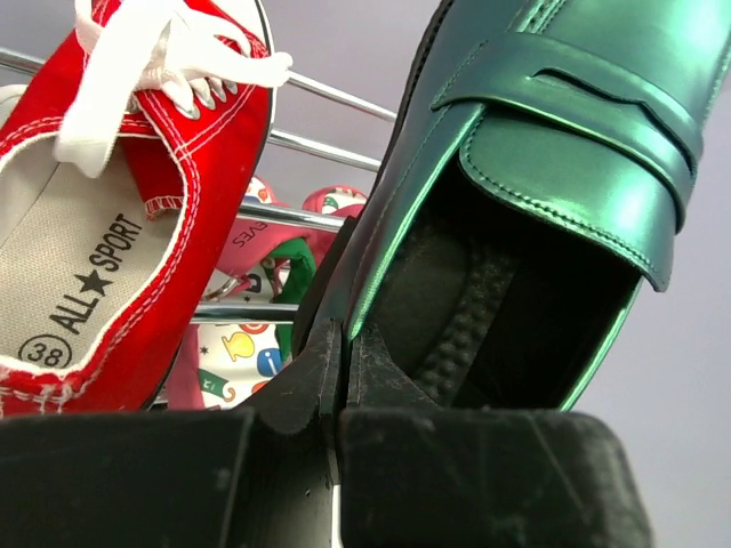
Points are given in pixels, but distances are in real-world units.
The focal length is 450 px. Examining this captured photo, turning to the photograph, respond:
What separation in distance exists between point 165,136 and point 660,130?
0.467 feet

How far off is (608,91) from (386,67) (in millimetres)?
331

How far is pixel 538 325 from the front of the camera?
6.72 inches

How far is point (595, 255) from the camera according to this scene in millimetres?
163

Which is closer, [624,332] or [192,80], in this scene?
[192,80]

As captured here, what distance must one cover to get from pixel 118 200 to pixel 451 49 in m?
0.126

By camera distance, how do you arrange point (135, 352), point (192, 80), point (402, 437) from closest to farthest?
point (402, 437), point (135, 352), point (192, 80)

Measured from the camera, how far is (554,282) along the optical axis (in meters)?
0.172

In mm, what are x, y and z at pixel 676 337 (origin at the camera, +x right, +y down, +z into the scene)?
(377, 70, 541)

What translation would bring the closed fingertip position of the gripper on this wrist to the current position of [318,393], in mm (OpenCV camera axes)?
(-4, 5, -64)

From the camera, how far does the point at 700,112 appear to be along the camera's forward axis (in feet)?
0.432

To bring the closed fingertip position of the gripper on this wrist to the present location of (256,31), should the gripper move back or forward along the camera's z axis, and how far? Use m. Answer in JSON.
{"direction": "forward", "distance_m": 0.061}

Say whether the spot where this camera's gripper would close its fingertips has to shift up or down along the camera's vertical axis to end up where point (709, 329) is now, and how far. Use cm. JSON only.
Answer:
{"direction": "down", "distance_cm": 4.1}

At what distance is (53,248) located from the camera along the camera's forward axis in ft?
0.469

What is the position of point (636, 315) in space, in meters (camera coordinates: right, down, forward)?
(0.350, 0.046, 0.579)

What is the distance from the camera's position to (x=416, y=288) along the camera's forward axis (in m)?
0.179

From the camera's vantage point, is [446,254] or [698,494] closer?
[446,254]

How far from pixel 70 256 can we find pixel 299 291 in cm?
20.2

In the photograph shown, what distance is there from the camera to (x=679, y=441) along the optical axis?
529mm

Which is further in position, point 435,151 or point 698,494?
point 698,494

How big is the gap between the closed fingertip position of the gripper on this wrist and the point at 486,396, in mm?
64

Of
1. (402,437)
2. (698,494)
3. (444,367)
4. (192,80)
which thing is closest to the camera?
(402,437)

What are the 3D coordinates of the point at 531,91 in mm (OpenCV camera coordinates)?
(44, -51, 121)

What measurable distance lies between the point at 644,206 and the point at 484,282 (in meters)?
0.071

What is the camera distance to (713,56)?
0.133 metres

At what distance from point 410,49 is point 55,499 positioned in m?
0.439

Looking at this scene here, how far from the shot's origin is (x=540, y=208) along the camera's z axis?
0.389 feet
